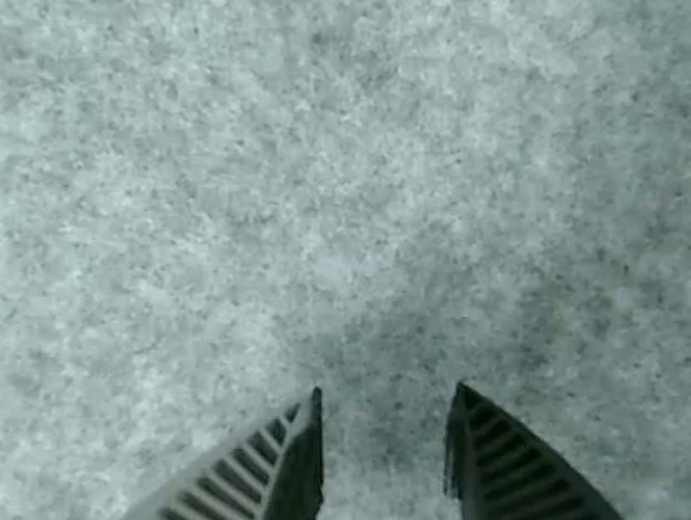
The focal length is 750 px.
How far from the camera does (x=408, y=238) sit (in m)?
0.132

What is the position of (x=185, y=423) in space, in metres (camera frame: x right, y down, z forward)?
(-0.028, 0.029, 0.134)

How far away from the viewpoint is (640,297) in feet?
0.443

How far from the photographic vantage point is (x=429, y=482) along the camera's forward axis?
0.138 metres

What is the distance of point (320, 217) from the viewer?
13.1 centimetres

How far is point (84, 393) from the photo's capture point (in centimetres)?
13.2

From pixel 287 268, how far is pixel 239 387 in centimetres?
2.3

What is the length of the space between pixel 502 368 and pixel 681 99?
57mm

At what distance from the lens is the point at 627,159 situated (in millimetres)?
132

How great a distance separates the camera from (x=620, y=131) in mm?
132

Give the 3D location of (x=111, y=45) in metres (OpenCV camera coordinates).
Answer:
(-0.038, -0.035, 0.125)

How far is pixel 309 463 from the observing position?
11.2cm

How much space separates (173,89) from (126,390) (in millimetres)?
53

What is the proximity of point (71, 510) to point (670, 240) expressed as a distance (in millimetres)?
118

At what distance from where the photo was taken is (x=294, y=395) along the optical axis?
0.439 ft

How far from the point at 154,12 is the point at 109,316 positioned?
5.1cm

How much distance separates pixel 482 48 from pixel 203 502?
0.085 m

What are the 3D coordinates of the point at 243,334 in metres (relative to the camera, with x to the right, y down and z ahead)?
(-0.018, 0.013, 0.132)
